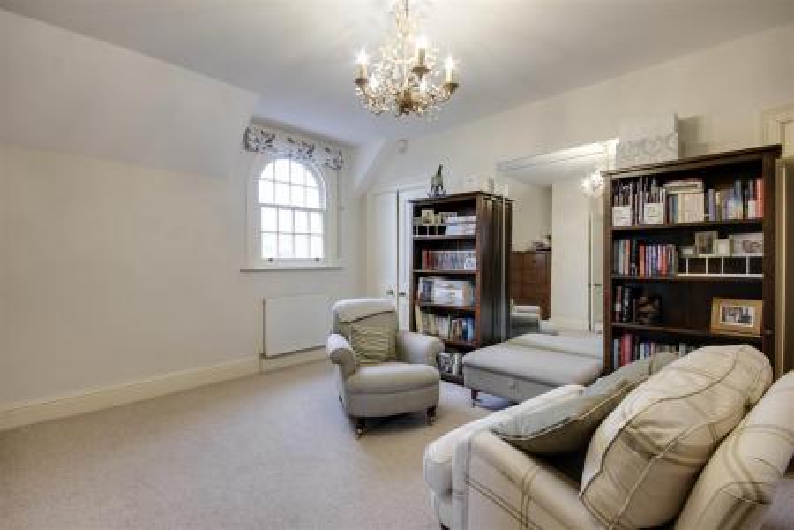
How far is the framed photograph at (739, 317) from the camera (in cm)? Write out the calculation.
Edges: (710, 317), (762, 317)
Actual size ≈ 31.8 cm
Size in pixels = 762 - 710 = 52 px
Focal length ≈ 390 px
Distance = focal length × actual size / size in pixels = 390 × 31.8 / 52 = 238.5 cm
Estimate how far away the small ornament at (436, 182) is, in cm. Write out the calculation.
Edges: (439, 164), (438, 196)
Actual size ≈ 32.4 cm
Size in pixels = √((439 - 438)² + (196 - 164)²) = 32 px
Distance = focal length × actual size / size in pixels = 390 × 32.4 / 32 = 394.9 cm
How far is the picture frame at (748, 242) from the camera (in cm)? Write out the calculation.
Edges: (731, 244), (763, 244)
Actual size ≈ 19.7 cm
Size in pixels = 763 - 731 = 32 px
Distance = focal length × actual size / size in pixels = 390 × 19.7 / 32 = 240.1 cm
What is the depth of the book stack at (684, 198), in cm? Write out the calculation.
Edges: (684, 179), (684, 223)
Actual size ≈ 28.1 cm
Size in pixels = 223 - 179 = 44 px
Distance = focal length × actual size / size in pixels = 390 × 28.1 / 44 = 249.1 cm
